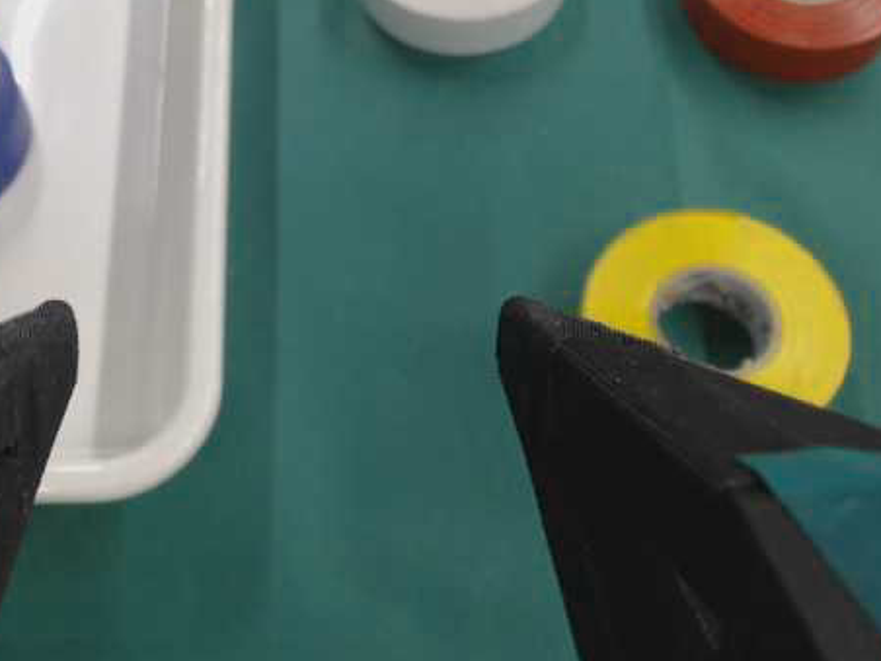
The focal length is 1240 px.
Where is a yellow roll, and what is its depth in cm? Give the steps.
Position in the image: (731, 262)
Edge pixels: (612, 245), (851, 340)
Size in pixels = √((851 − 612)² + (340 − 245)²) = 257 px
Actual size ≈ 7.1 cm
Distance from the camera = focal length × actual size ÷ size in pixels = 1240 × 7.1 ÷ 257 = 34.3 cm
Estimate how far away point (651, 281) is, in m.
0.36
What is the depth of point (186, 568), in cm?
34.9
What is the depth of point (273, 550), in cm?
35.0
